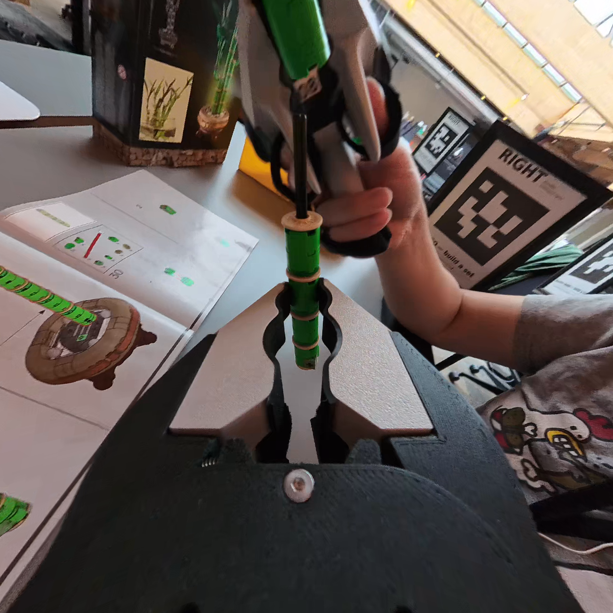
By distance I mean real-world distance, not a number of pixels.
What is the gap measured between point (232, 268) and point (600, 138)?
7.547 m

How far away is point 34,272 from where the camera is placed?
0.189 m

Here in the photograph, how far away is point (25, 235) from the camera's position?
0.679 ft

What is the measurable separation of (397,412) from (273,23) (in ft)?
0.385

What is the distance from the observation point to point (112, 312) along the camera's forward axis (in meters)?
0.200

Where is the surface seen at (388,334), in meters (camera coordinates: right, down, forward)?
(0.030, 0.010, 0.094)

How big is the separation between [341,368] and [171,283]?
23.0 cm

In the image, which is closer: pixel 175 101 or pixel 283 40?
pixel 283 40

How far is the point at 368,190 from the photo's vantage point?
0.562ft

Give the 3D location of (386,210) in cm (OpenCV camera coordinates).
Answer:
(5.5, -6.5, 17.6)

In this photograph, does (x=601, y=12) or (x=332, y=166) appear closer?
(x=332, y=166)

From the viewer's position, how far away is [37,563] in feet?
0.399

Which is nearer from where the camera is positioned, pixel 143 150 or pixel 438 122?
pixel 143 150

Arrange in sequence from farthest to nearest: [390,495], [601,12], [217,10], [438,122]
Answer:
[601,12]
[438,122]
[217,10]
[390,495]

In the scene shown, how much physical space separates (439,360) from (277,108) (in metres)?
2.176

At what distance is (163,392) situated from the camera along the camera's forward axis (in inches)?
2.89

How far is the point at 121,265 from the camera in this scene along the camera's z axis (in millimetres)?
235

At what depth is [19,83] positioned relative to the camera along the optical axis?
32.1cm

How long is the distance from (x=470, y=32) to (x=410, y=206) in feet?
23.209

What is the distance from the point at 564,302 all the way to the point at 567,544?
0.826 feet

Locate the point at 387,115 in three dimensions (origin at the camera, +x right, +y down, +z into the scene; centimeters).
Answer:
(4.4, -10.2, 13.8)

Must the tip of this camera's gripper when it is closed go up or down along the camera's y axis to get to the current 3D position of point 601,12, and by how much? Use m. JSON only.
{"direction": "up", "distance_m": 4.552}

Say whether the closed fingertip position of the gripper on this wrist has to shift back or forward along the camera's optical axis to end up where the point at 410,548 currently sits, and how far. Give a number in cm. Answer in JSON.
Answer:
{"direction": "back", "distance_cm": 11.0}

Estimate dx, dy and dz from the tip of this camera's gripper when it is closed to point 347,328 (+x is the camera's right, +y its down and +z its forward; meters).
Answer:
(0.016, 0.023, -0.056)

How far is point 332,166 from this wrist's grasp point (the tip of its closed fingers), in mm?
82

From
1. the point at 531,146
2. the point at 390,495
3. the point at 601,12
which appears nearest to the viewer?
the point at 390,495

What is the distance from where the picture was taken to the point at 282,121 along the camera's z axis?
0.385ft
